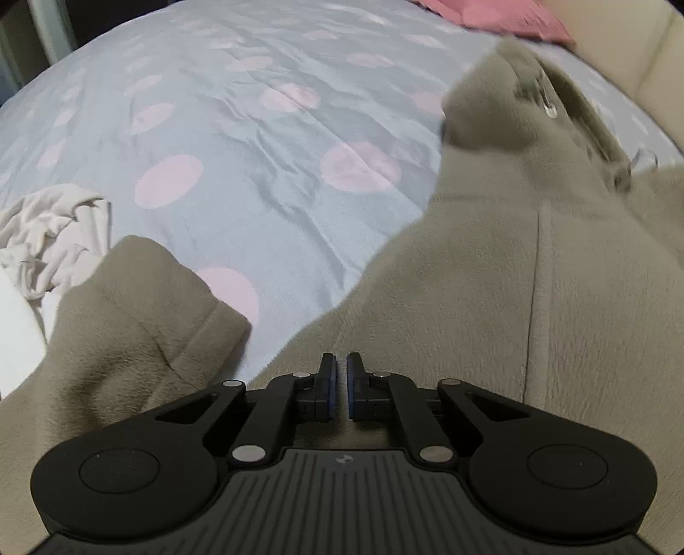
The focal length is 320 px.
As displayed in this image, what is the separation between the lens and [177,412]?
76 millimetres

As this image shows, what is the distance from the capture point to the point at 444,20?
0.585m

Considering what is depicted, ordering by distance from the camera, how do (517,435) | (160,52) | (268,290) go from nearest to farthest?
(517,435) → (268,290) → (160,52)

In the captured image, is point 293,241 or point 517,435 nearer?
point 517,435

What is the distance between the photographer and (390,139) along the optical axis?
29.4cm

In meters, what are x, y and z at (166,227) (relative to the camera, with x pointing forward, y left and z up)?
(0.231, 0.147, 0.046)

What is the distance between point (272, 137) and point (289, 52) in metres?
0.250

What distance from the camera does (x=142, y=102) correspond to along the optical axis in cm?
33.4

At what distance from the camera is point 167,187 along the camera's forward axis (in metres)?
0.252

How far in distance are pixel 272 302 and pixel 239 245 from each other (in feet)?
0.177

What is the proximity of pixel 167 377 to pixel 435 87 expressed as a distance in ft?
1.450

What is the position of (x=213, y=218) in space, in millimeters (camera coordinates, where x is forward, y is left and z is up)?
(236, 105, 52)

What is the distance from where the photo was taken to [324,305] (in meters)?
0.207

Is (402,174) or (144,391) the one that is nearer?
(144,391)

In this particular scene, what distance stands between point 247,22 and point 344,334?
72.4cm

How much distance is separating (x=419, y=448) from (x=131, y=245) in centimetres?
17.8

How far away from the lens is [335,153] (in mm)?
279

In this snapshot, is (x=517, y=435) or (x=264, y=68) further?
(x=264, y=68)

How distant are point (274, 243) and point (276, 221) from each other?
0.069ft

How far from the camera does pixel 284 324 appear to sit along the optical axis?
0.199 meters

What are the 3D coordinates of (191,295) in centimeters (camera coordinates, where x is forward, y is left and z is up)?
(15.9, 8.4, -0.7)

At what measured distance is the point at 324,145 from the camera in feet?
0.930

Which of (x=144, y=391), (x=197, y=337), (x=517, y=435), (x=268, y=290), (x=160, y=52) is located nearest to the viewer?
(x=517, y=435)
